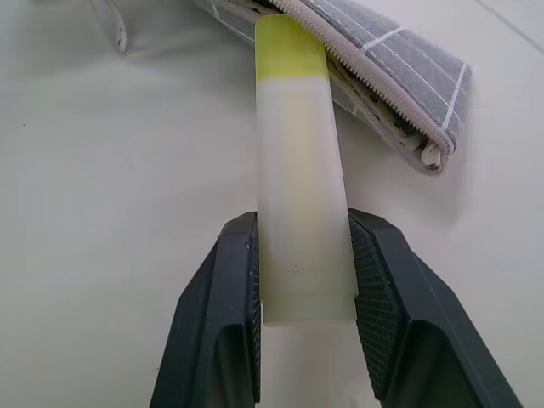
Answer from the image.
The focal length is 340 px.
The highlighter near (297, 212) lies at roughly 8.8 cm from the camera.
Judging by eye, point (295, 234) is 8.5 cm from the camera.
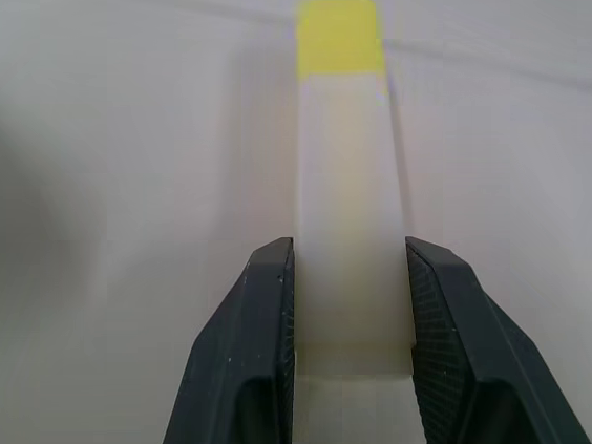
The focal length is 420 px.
Point (399, 235) lies at roughly 8.7 cm from the camera.
Judging by eye, the highlighter near (343, 181) is 9.4 cm from the camera.
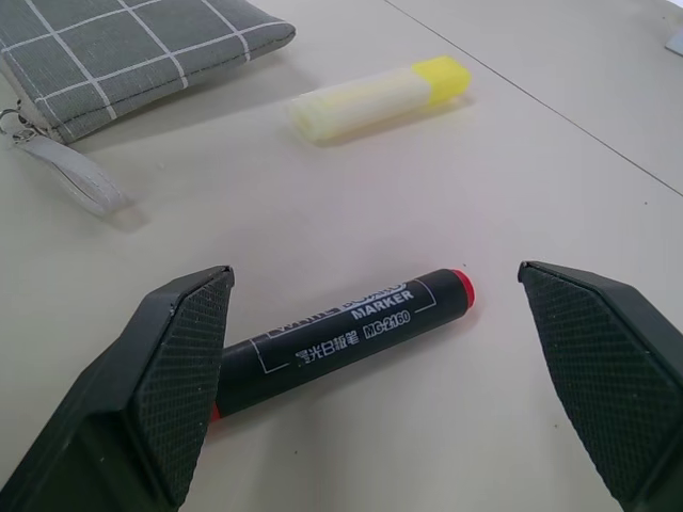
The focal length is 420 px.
The marker near (342, 334) lies at roughly 13.1 cm from the camera.
Judging by eye, point (45, 63) is 18.1 cm from the camera.
